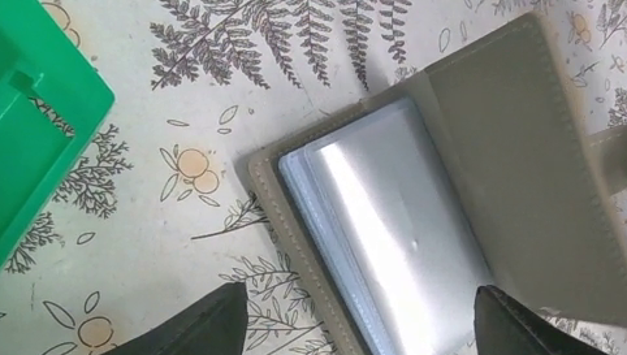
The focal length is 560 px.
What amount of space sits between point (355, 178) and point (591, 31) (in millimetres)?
190

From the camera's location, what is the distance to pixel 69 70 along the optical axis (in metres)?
0.139

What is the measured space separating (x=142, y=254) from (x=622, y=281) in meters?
0.151

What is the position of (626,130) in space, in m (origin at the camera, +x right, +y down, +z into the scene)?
(0.093, -0.014, 0.159)

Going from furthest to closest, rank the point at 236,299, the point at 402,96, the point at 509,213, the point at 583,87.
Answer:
1. the point at 583,87
2. the point at 402,96
3. the point at 509,213
4. the point at 236,299

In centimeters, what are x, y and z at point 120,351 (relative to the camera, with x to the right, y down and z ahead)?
(-3.3, 3.0, 9.8)

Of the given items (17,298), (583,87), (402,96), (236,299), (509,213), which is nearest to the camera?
(236,299)

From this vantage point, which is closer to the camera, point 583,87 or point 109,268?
point 109,268

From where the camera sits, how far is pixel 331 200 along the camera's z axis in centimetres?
19.7

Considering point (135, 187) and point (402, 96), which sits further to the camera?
point (402, 96)

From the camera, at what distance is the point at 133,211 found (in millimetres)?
182

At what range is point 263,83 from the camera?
20.9 cm

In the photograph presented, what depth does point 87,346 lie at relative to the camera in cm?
17.0

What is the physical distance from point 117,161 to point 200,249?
38 mm

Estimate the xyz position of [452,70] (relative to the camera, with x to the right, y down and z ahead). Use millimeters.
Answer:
(47, -36, 187)

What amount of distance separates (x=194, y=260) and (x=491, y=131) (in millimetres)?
108

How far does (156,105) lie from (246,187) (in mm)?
40

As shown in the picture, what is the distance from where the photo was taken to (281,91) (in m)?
0.212

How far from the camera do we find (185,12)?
201 mm

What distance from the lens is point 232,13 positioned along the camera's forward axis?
8.20 inches

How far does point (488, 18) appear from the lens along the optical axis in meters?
0.267

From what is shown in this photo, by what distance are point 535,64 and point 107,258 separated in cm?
14.0

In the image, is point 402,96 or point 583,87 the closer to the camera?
point 402,96
